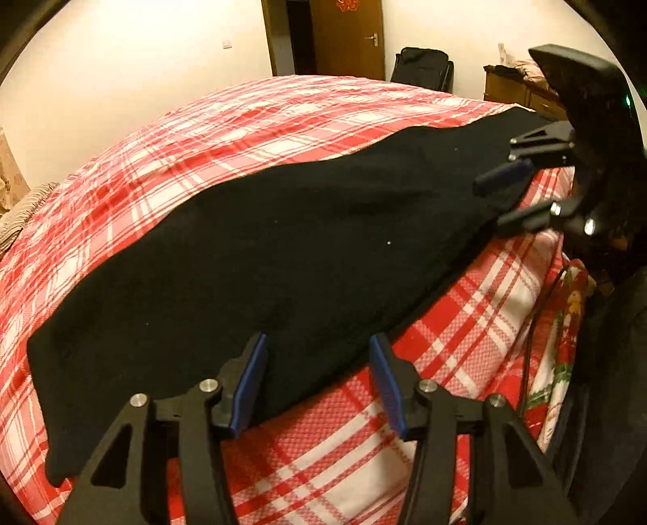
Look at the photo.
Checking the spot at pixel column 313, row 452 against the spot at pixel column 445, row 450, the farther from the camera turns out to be the spot at pixel column 313, row 452.
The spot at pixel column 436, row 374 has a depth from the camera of 12.0 centimeters.
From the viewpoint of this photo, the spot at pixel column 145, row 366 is 10.5 centimeters away.
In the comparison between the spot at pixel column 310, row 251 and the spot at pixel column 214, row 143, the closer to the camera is the spot at pixel column 310, row 251.
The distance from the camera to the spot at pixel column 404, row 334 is 13.4 centimeters.
